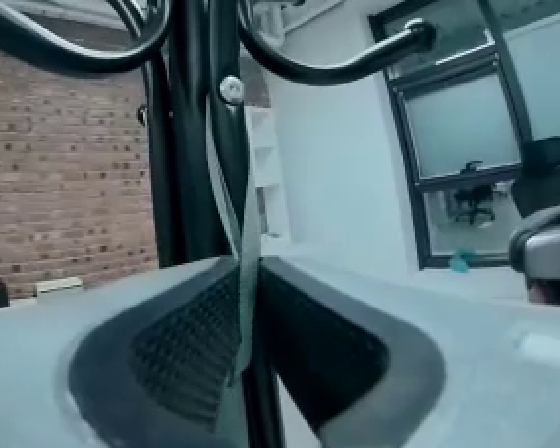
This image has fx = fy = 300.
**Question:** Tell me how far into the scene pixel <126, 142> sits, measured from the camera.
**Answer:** 181.7cm

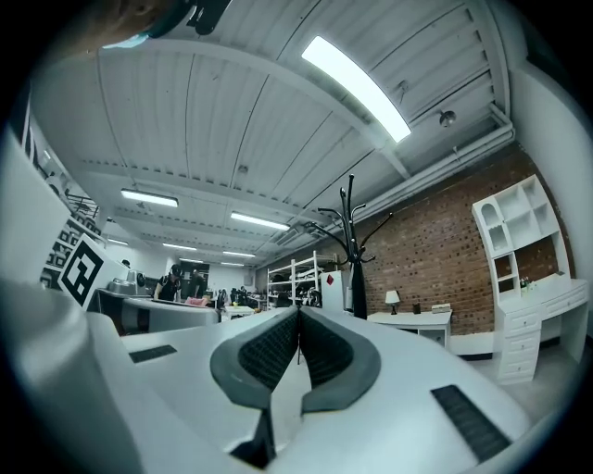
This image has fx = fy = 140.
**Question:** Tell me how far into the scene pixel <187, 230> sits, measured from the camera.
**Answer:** 341.5cm

